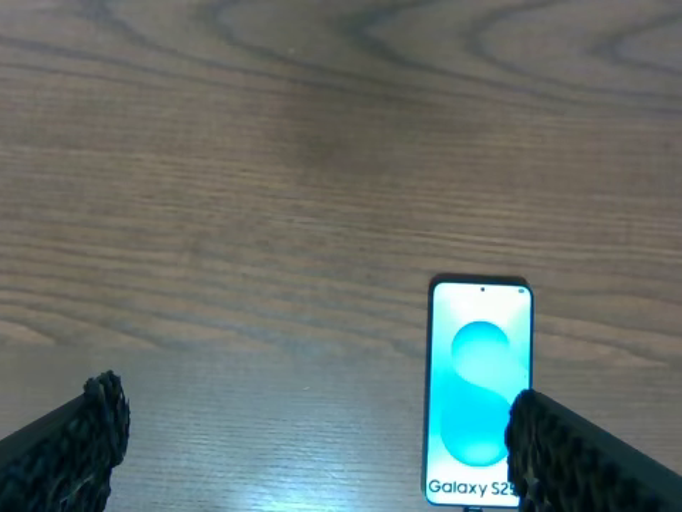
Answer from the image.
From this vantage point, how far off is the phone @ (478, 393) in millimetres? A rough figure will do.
331 millimeters

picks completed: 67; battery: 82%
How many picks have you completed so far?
67 picks

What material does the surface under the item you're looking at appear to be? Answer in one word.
Wood

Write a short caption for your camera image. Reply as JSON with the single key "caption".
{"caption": "A Galaxy-branded phone on a dark wooden surface, with black gripper fingers at the edges"}

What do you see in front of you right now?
I see a phone-like device with a bright blue and white screen lying on a brown wood-grain surface, with my two dark gripper fingers reaching in from the lower corners.

